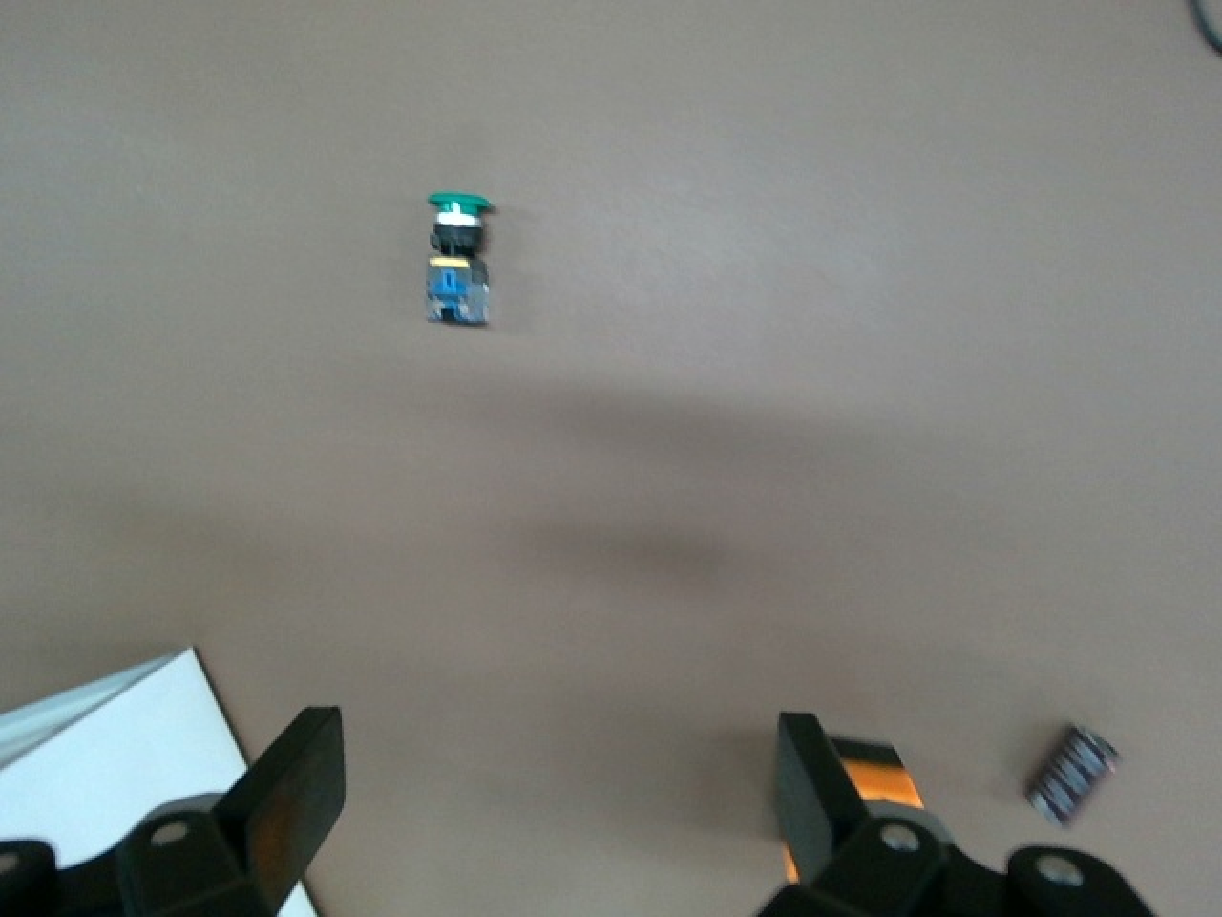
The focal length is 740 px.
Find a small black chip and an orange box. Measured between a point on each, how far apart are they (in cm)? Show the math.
Small black chip: at (1070, 770), depth: about 49.1 cm
Orange box: at (883, 780), depth: about 48.3 cm
Difference in the image plane: about 12.9 cm
Depth difference = 49.1 - 48.3 = 0.8 cm
Straight-line distance = sqrt(difference in the image plane^2 + depth difference^2) = sqrt(12.9^2 + 0.8^2) = 12.9 cm
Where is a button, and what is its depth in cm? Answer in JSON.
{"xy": [455, 258], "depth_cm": 45.6}
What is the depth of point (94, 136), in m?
0.49
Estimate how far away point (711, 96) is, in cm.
45.3
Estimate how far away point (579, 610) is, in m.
0.53
